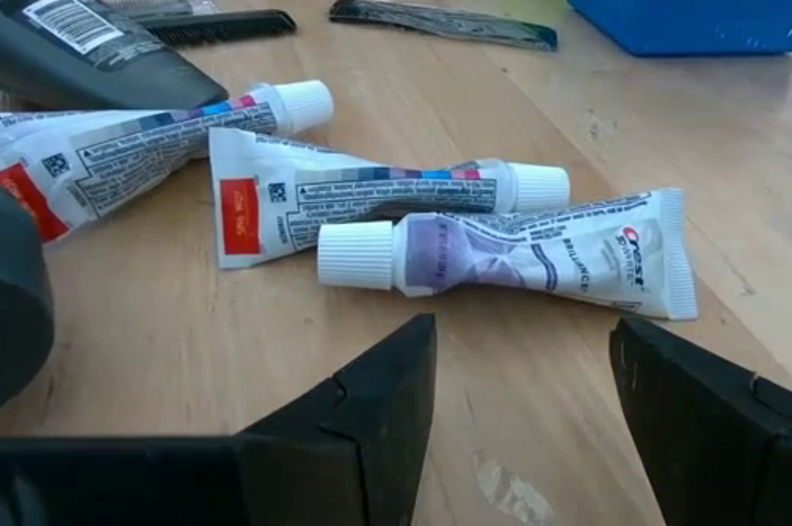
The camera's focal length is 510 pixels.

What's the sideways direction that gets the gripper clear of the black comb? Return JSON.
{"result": "right"}

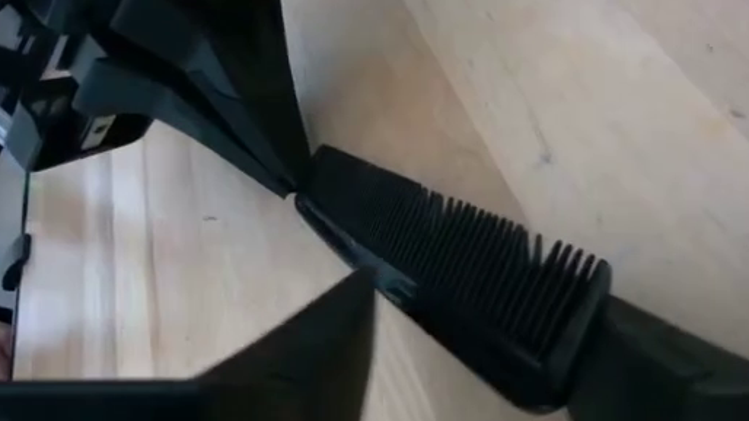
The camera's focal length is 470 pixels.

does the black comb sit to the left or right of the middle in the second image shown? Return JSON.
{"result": "right"}

